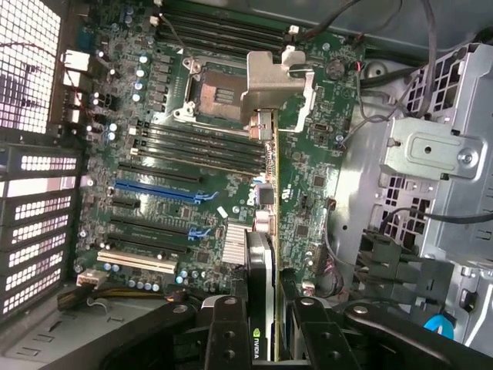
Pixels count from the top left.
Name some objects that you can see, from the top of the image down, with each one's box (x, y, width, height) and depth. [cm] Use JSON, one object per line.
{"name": "black cable", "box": [417, 0, 21, 118], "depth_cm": 25.9}
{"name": "black cable", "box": [303, 0, 58, 40], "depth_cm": 28.2}
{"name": "green computer motherboard", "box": [75, 1, 288, 293], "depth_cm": 33.6}
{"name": "black cable", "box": [361, 67, 57, 22], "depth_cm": 34.9}
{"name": "black cable", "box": [340, 71, 78, 74], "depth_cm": 35.5}
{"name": "black cable", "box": [379, 207, 114, 27], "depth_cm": 24.4}
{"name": "silver heatsink", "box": [222, 223, 29, 42], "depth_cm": 34.3}
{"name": "black cable", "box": [315, 269, 29, 30], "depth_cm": 35.1}
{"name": "black cable", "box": [57, 283, 38, 28], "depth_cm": 27.9}
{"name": "black cable", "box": [331, 298, 71, 15], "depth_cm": 27.6}

